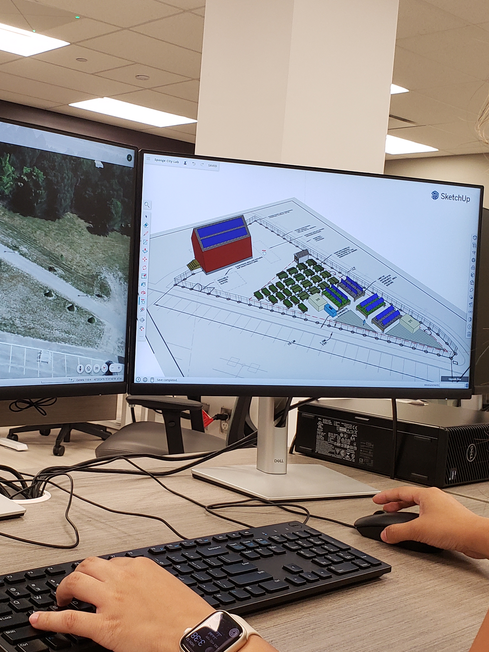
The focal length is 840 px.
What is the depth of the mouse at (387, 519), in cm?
97.0
